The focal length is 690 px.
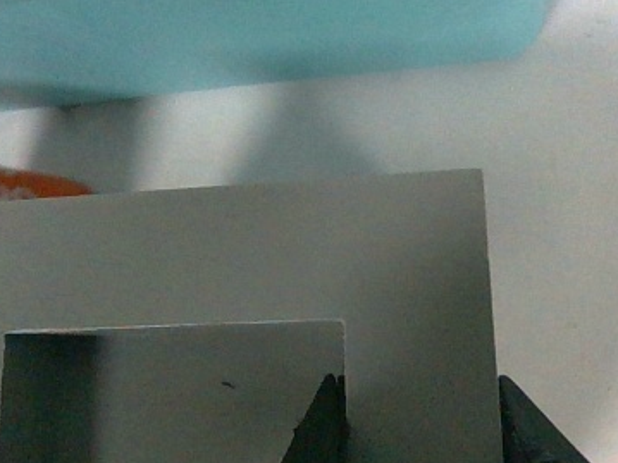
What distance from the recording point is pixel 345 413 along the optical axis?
0.293 ft

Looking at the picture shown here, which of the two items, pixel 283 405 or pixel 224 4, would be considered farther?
pixel 224 4

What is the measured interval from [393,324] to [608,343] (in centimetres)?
10.4

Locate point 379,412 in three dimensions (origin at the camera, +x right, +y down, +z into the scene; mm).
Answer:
(9, 23, 86)

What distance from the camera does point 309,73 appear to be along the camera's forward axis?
0.634 feet

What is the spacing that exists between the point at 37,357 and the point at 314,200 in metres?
0.048

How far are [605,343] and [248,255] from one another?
0.114 metres

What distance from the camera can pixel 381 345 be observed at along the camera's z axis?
0.288 feet

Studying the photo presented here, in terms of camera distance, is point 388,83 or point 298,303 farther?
point 388,83

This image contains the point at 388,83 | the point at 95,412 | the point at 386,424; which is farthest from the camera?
the point at 388,83

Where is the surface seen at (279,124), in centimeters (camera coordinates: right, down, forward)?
(-0.9, -3.2, 20.4)

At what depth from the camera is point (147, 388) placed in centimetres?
10.7

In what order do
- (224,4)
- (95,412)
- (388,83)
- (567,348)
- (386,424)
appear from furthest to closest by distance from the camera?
(388,83) > (567,348) > (224,4) > (95,412) > (386,424)

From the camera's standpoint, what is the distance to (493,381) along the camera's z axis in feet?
0.279

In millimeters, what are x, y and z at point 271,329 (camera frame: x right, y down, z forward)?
(-6, 15, 104)

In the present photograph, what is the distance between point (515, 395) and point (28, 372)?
70 mm

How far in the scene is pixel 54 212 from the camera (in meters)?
0.099

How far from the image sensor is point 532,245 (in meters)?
0.176

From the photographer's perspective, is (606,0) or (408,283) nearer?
(408,283)

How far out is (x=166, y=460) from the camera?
104 millimetres

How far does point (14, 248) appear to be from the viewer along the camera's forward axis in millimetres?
99

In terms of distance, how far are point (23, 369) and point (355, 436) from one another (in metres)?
0.050

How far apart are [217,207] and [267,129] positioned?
114 millimetres
